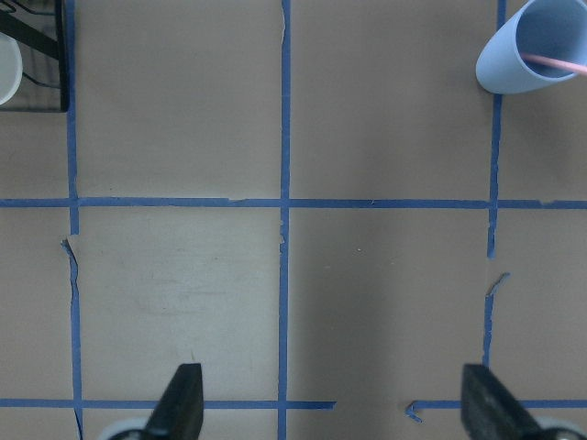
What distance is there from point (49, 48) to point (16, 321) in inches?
12.22

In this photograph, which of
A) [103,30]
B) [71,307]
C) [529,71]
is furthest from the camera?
[71,307]

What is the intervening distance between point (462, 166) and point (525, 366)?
9.93 inches

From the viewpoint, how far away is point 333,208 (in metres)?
0.490

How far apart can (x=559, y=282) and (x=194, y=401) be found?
505 mm

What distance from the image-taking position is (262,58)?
18.55 inches

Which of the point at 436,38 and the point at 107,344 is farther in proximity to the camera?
the point at 107,344

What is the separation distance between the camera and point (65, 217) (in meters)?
0.487

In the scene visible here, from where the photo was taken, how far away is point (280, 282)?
499mm

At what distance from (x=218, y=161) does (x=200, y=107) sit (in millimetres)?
63

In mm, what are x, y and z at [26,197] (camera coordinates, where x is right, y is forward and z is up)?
(-311, 483, 25)

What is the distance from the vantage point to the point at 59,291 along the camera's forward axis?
49.5 cm

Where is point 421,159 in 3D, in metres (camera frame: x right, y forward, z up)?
(0.136, 0.486, 0.068)

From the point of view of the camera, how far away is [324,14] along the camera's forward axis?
18.39 inches

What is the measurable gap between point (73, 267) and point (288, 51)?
0.345 metres

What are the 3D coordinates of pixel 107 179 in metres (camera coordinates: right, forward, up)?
(-0.218, 0.483, 0.046)

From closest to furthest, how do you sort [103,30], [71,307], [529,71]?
1. [529,71]
2. [103,30]
3. [71,307]

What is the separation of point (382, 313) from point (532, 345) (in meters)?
0.185

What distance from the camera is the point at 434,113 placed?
48.1cm

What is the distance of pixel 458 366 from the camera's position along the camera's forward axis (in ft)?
1.679

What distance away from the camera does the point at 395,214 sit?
1.614 feet

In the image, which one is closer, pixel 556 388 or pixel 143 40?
pixel 143 40

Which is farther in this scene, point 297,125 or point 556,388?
point 556,388
